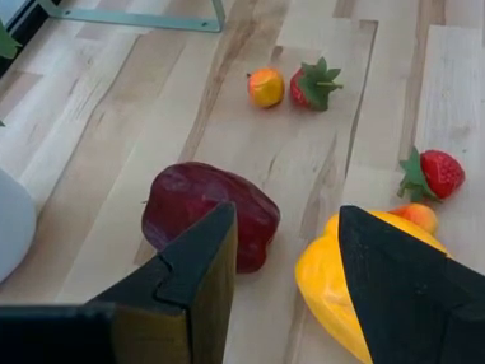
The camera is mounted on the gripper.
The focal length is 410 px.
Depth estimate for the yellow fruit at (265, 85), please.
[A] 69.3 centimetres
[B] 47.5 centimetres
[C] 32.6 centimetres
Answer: [C]
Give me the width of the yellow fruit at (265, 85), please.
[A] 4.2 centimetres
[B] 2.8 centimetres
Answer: [B]
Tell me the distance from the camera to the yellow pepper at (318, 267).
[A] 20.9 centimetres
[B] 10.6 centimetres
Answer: [A]
